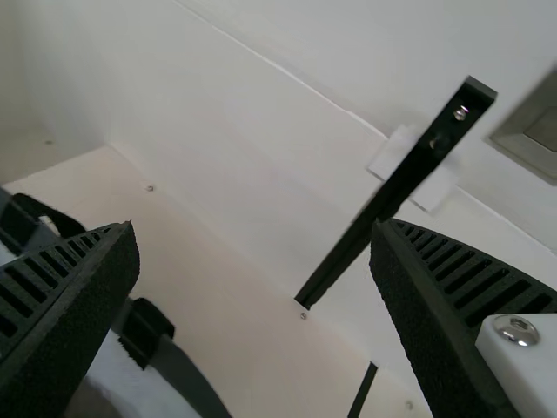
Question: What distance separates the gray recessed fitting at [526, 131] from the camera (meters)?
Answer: 0.493 meters.

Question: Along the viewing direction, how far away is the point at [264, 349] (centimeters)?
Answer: 62.0 centimeters or so.

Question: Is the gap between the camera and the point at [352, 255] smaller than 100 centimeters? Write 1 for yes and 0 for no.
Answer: 1

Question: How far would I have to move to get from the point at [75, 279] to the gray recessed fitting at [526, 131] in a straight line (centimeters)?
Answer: I'd say 59.5 centimeters.

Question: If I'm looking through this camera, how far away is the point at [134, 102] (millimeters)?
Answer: About 692 millimeters from the camera.

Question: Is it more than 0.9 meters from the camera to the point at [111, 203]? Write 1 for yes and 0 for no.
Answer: 0

